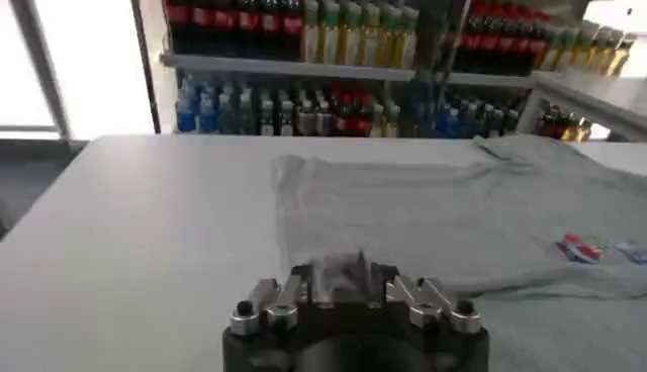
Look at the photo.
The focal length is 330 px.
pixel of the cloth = (404, 217)
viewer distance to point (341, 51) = 118.2 cm.
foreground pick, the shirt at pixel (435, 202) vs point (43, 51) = The shirt at pixel (435, 202).
